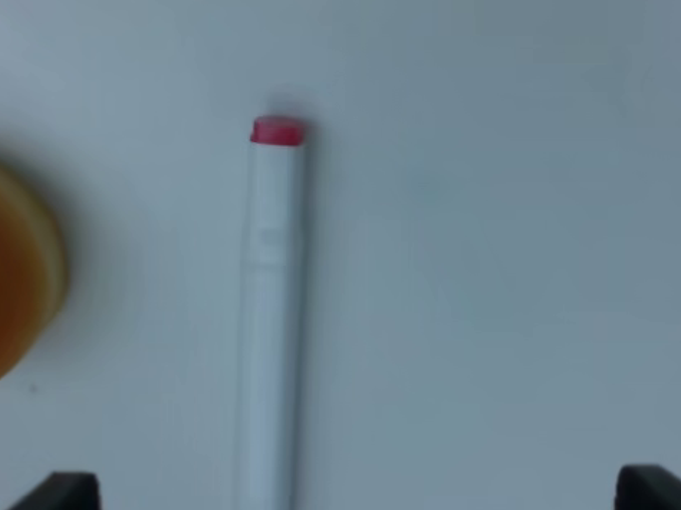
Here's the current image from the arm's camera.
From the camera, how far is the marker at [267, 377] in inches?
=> Depth: 9.4 inches.
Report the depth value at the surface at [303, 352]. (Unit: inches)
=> Around 9.8 inches.
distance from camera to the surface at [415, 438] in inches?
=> Its depth is about 10.0 inches.
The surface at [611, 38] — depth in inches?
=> Depth: 8.6 inches.
